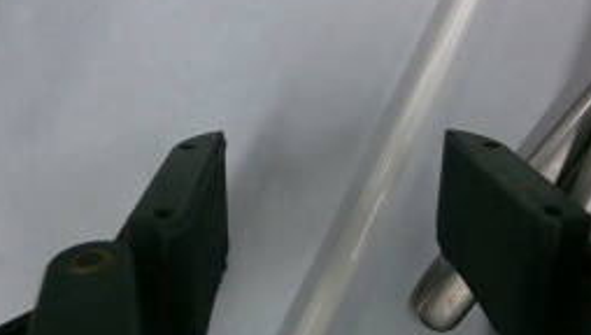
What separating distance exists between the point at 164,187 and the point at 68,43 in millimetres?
65

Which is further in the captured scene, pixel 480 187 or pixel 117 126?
pixel 117 126

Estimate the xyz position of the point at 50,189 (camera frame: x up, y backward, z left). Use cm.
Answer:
(-0.6, -13.0, 6.3)

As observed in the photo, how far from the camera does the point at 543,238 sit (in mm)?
70

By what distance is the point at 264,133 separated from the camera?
0.13 metres

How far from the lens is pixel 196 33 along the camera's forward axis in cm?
12.2

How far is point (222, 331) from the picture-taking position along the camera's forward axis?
13.8cm

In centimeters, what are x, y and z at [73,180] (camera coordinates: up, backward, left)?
(-0.3, -13.0, 5.7)

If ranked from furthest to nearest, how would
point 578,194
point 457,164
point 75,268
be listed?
point 578,194, point 457,164, point 75,268

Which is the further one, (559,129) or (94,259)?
(559,129)

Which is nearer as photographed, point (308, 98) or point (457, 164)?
point (457, 164)

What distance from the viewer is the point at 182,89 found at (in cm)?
12.5

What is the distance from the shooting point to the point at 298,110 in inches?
4.96

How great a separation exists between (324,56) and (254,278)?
60 millimetres

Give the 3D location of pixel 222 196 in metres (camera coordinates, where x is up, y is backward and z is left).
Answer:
(-0.006, -0.099, 0.014)

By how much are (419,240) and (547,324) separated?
60mm

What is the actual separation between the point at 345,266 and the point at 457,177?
0.05 m

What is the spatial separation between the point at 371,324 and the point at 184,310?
0.254 ft

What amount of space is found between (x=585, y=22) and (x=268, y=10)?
0.254 feet

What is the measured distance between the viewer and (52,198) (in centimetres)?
13.1

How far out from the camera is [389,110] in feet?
0.41

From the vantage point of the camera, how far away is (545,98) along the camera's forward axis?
125 millimetres

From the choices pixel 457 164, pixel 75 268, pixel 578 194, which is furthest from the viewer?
pixel 578 194
